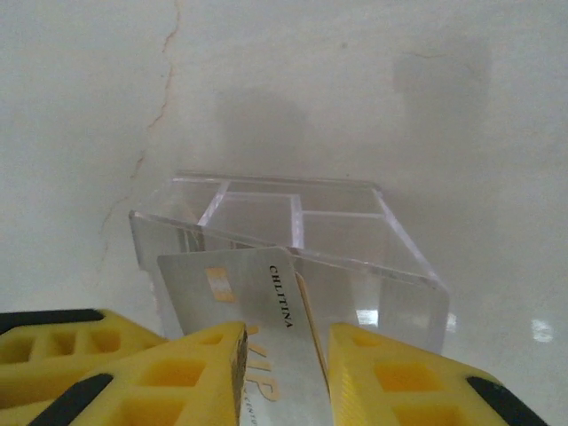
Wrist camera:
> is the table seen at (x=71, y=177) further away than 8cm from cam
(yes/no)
Yes
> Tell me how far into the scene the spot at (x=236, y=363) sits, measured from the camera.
Close to 7.9cm.
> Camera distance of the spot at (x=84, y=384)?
That's 6.1cm.
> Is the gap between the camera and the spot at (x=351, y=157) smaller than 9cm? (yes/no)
No
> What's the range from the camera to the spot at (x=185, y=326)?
The depth is 11.8cm.
